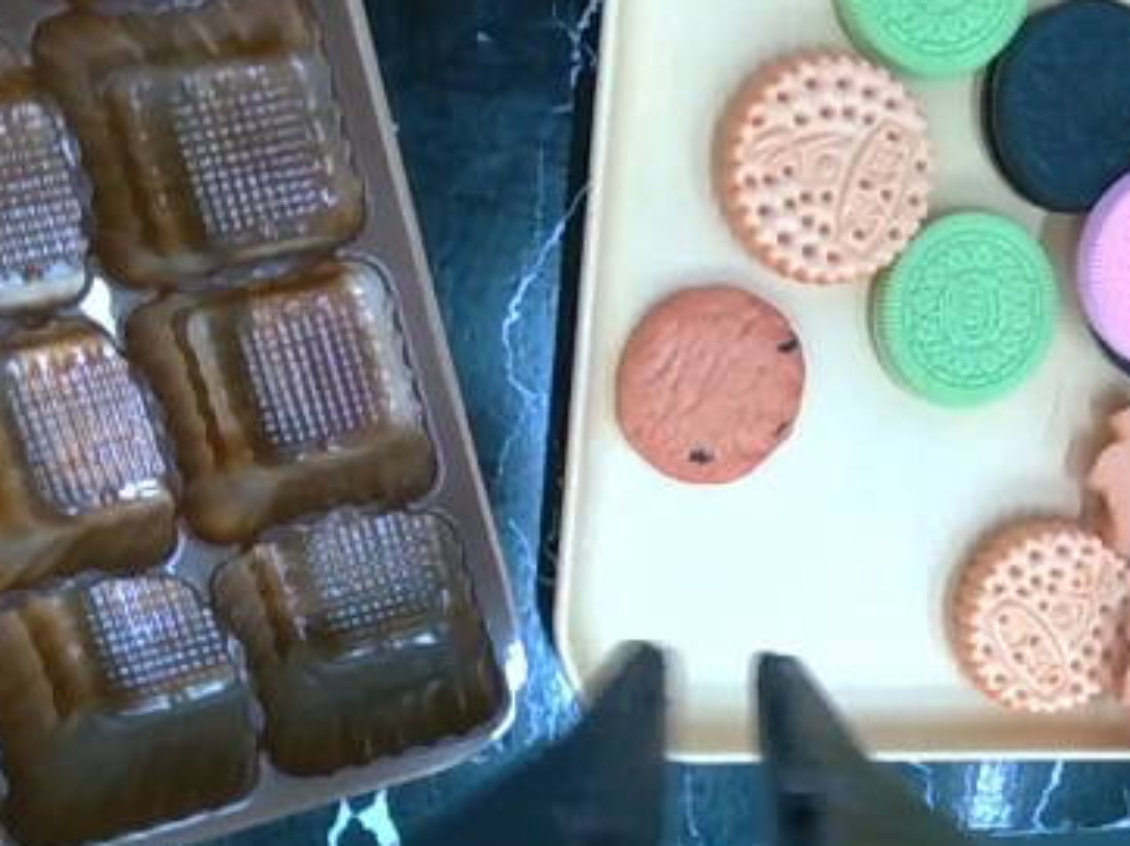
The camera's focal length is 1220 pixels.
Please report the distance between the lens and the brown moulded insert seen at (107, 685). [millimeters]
About 205 mm
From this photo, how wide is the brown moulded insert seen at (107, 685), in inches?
About 1.6 in
